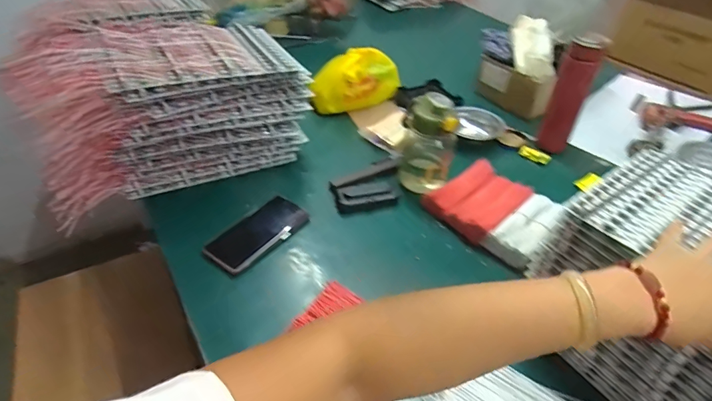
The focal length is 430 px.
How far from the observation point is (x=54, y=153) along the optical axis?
652mm

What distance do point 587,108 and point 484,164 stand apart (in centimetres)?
44.8

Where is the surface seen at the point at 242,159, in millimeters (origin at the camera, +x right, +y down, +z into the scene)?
(-204, -74, 764)

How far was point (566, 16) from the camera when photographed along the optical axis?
6.715ft

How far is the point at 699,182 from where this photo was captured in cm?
49.4

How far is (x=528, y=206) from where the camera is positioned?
0.689 meters

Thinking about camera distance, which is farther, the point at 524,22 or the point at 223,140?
the point at 524,22

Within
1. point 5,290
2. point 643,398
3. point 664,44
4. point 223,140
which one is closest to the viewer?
point 643,398

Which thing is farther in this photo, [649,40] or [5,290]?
[649,40]

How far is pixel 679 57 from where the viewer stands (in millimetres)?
1795

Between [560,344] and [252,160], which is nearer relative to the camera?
[560,344]

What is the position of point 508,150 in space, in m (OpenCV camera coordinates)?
(0.316, -0.104, 0.884)

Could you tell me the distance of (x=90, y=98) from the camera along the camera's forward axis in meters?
0.615

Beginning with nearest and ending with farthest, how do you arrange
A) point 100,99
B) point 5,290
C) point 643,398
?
1. point 643,398
2. point 100,99
3. point 5,290

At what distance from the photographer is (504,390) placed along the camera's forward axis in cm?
48.0

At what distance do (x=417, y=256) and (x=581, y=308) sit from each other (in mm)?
347

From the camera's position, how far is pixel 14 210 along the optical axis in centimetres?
123.4

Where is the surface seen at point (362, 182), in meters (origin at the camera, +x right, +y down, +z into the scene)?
(0.012, -0.031, 0.750)

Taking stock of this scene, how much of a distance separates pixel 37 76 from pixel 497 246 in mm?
736

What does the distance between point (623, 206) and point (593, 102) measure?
68.6 centimetres

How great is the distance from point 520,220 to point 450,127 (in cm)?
18.4

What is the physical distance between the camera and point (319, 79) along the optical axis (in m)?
0.914

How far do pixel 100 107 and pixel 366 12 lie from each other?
1000 mm
